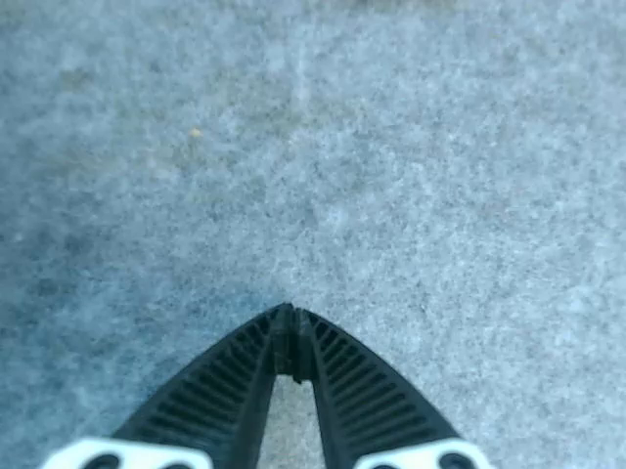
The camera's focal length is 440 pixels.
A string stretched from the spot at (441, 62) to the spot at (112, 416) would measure 0.140 m.
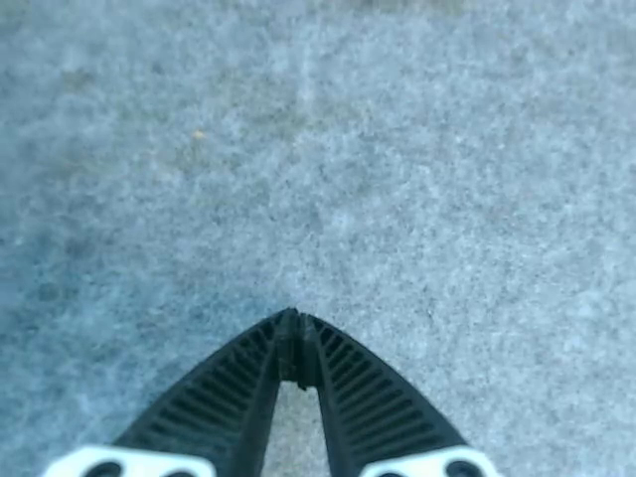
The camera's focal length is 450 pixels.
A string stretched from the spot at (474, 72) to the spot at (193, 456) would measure 0.127 m.
